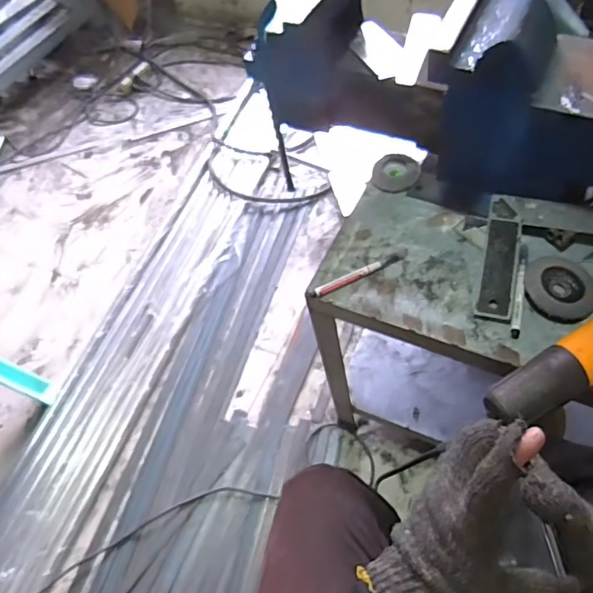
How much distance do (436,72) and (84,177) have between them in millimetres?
1387

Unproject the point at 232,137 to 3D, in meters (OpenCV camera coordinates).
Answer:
(-0.192, -0.506, 1.630)

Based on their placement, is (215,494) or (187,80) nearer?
(215,494)

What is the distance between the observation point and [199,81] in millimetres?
1827

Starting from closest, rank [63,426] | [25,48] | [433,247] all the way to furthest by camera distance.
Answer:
[433,247]
[63,426]
[25,48]

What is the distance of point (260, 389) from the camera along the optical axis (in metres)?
1.20

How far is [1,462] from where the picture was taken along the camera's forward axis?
47.86 inches

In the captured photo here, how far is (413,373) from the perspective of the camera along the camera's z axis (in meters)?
1.01

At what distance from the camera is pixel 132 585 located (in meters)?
1.04

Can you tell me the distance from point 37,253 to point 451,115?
125.6 cm

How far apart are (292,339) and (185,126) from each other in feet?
2.83

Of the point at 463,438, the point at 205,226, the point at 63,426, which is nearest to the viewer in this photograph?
the point at 463,438

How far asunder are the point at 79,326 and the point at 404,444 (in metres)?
0.85

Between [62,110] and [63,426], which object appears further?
[62,110]

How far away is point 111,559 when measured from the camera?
107.6cm

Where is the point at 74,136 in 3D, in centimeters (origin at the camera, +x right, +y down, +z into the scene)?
(-70.3, -52.5, 174.7)

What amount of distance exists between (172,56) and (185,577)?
1.65 m

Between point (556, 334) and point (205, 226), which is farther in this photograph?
point (205, 226)

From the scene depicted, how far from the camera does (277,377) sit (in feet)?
3.99

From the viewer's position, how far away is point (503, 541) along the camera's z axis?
1.381ft

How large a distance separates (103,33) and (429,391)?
1.88m

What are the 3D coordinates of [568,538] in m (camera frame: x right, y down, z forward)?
(0.202, 0.179, 0.363)

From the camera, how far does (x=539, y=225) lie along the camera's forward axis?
0.65 metres
